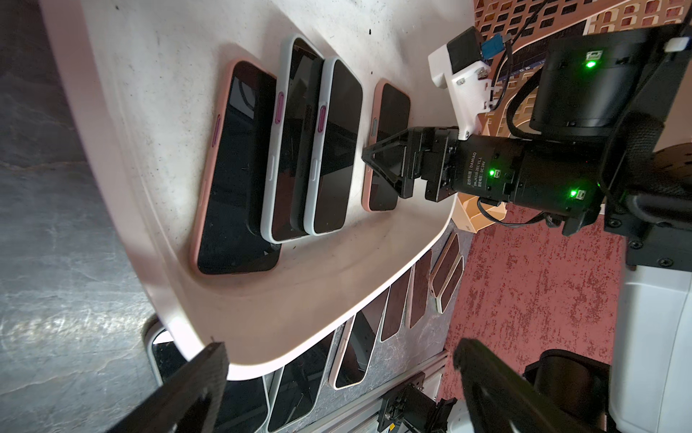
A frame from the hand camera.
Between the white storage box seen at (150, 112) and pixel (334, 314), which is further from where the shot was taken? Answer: Pixel (334, 314), it's more distant.
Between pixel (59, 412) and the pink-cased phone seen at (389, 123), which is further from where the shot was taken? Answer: The pink-cased phone seen at (389, 123), it's more distant.
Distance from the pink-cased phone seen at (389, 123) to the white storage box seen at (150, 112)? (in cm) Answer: 24.8 cm or so.
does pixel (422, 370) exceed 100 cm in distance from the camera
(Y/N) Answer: N
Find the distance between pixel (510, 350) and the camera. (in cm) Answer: That's 68.8 cm.
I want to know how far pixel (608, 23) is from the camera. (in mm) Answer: Estimated at 364 mm.
